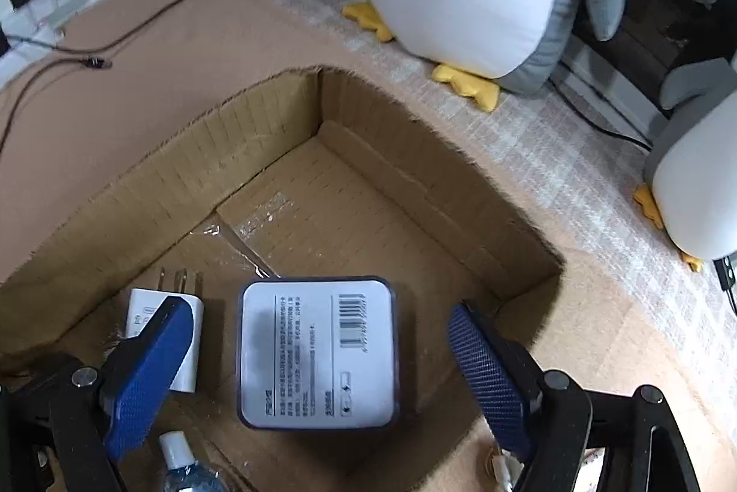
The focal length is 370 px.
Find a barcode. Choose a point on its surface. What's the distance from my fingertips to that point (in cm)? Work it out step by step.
Where the fingertips would meet: at (322, 304), depth: about 12.9 cm
Barcode: at (352, 321), depth: about 15.4 cm
Forward = object depth - fingertip depth = 15.4 - 12.9 = 2.5 cm
Right of the fingertips: about 1.3 cm
Down from the fingertips: about 1.5 cm
Straight-line distance = sqrt(forward^2 + right^2 + down^2) = sqrt(2.5^2 + 1.3^2 + 1.5^2) = 3.2 cm
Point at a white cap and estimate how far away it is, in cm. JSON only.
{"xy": [177, 449], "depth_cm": 13.4}
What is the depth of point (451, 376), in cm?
16.4
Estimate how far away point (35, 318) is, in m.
0.147
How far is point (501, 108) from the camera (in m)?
0.264
